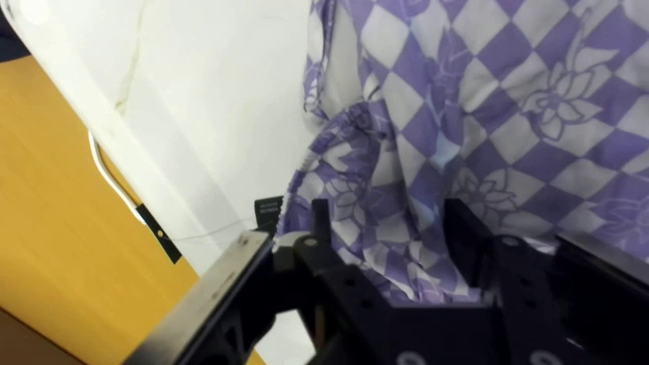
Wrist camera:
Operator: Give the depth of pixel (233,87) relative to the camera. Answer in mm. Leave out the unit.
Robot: 179
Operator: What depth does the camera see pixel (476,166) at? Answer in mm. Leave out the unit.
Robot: 159
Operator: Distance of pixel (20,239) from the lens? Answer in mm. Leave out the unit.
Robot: 424
